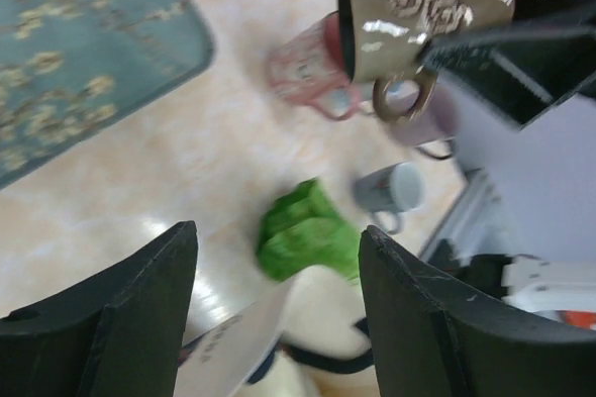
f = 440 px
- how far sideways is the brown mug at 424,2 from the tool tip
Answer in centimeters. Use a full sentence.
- With respect to the gripper tips, the lateral displacement of the brown mug at 424,2 is 7.6 centimeters to the right.
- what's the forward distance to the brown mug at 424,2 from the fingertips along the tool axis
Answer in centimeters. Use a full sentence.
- The brown mug at 424,2 lies ahead of the gripper tips, along the gripper axis, by 12.8 centimeters.
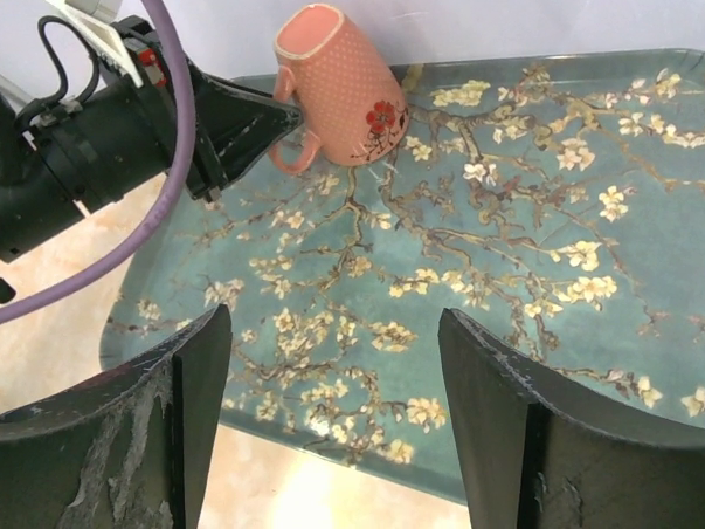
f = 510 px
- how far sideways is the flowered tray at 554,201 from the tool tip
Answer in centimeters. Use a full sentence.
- With respect to the gripper tips, the lateral displacement of the flowered tray is 14.2 centimeters to the right.
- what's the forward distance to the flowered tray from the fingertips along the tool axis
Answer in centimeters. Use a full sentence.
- The flowered tray lies ahead of the gripper tips, along the gripper axis, by 16.2 centimeters.
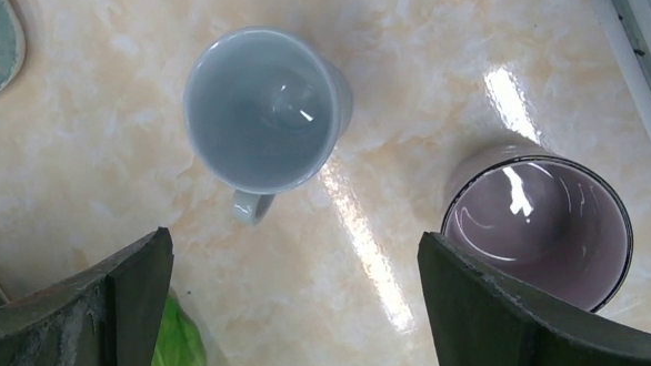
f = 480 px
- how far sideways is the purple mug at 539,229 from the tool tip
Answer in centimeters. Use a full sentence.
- With respect to the gripper tips, the lateral displacement of the purple mug at 539,229 is 15.5 centimeters to the right.
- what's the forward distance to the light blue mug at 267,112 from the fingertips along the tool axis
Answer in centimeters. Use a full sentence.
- The light blue mug at 267,112 lies ahead of the gripper tips, along the gripper axis, by 16.0 centimeters.
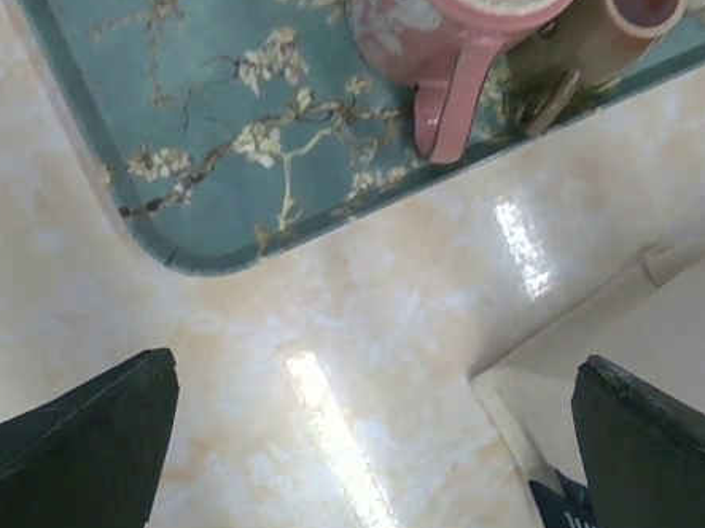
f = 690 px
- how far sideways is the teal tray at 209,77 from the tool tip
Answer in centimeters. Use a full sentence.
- With respect to the gripper tips, the lateral displacement of the teal tray at 209,77 is 8.3 centimeters to the left.
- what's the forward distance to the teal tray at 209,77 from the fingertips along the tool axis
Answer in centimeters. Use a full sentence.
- The teal tray at 209,77 lies ahead of the gripper tips, along the gripper axis, by 23.3 centimeters.
